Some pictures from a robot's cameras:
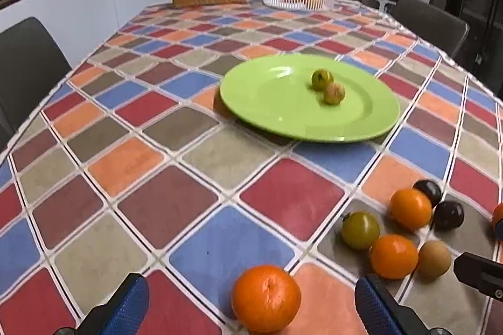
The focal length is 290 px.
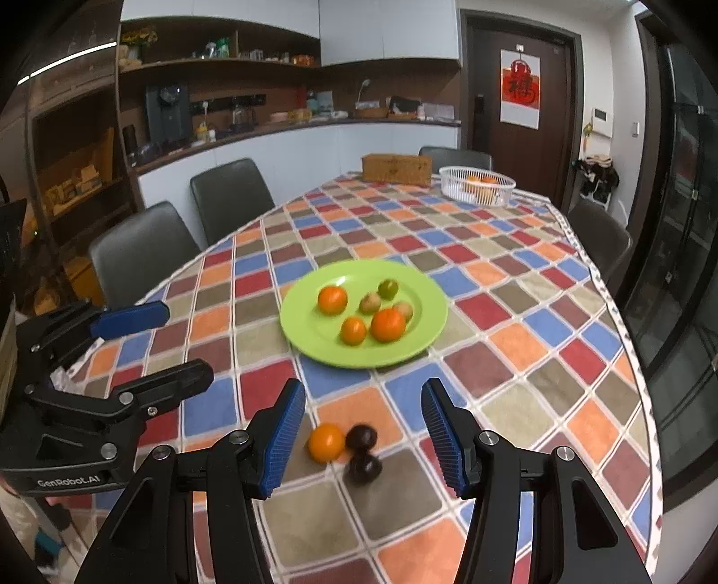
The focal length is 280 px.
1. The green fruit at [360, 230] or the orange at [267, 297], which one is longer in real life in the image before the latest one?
The orange
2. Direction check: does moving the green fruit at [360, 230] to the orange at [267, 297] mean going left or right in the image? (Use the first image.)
Left
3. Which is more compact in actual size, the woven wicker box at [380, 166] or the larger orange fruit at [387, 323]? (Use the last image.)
The larger orange fruit
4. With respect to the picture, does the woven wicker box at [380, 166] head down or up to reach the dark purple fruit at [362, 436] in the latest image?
Down
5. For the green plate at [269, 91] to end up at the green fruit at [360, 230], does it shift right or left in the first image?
Right
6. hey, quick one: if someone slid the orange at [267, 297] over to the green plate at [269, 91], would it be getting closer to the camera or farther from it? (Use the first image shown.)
Farther
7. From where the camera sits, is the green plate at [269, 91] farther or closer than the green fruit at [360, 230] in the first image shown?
Farther
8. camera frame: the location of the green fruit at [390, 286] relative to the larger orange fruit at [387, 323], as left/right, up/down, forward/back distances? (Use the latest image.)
0.4 inches right / 1.8 inches up / 2.7 inches forward
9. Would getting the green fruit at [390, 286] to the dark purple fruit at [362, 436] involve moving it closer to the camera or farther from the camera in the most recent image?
Closer
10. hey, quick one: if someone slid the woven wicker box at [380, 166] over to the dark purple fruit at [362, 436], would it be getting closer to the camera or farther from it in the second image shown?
Closer
